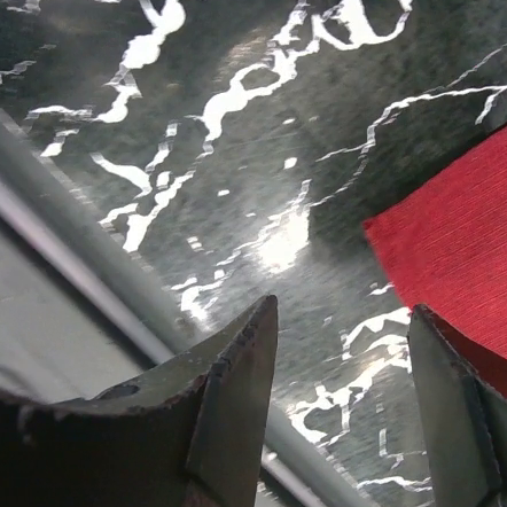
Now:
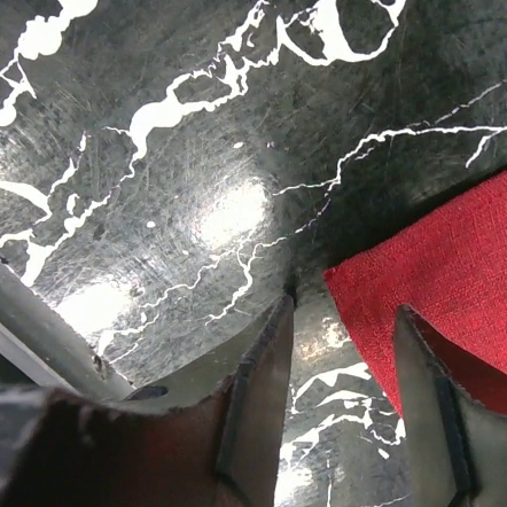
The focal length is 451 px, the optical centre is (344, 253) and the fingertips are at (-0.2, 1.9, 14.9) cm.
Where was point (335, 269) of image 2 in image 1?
[372, 221]
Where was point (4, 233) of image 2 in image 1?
[113, 208]
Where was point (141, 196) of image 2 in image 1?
[216, 169]
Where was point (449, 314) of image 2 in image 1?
[476, 258]
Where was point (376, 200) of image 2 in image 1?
[404, 157]
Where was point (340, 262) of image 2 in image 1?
[376, 214]
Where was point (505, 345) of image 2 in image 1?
out of view
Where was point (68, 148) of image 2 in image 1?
[162, 135]
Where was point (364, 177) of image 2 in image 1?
[392, 138]
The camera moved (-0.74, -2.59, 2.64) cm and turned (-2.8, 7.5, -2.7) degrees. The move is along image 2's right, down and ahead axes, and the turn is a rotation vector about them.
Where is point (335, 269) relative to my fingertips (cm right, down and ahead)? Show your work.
In image 1: (372, 221)
Lens distortion: small
Without the rotation = (372, 221) rotated by (2.8, -7.5, 2.7) degrees = (315, 199)
Shift in y = 199 - 269 = -70 px
Pixels from centre = 199 - 253 = -54 px
Depth = (focal length * move down - pixels from centre * move ahead) / shift = (451 * (-2.59) - (-54) * 2.64) / (-70) = (-1168.09 - (-142.56)) / (-70) = -1025.53 / (-70) = 14.7 cm
Right of the camera = (x - centre x) * depth / focal length = (335 - 344) * 14.7 / 451 = -0.3 cm
Down from the camera = (y - centre y) * depth / focal length = (269 - 253) * 14.7 / 451 = 0.5 cm
Offset = (right, down, depth) - fingertips = (-0.3, 0.5, 14.7) - (-0.2, 1.9, 14.9) = (-0.1, -1.4, -0.2) cm
Between the fingers? maybe
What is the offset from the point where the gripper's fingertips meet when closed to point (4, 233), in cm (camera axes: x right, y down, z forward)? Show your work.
In image 1: (113, 208)
Lens distortion: small
Without the rotation = (113, 208) rotated by (2.8, -7.5, 2.7) degrees = (34, 168)
Shift in y = 168 - 233 = -65 px
Pixels from centre = 168 - 253 = -85 px
Depth = (focal length * move down - pixels from centre * move ahead) / shift = (451 * (-2.59) - (-85) * 2.64) / (-65) = (-1168.09 - (-224.4)) / (-65) = -943.69 / (-65) = 14.5 cm
Right of the camera ~ -11.1 cm
Down from the camera ~ -0.7 cm
Offset = (right, down, depth) - fingertips = (-11.1, -0.7, 14.5) - (-0.2, 1.9, 14.9) = (-10.9, -2.6, -0.4) cm
Between the fingers? no
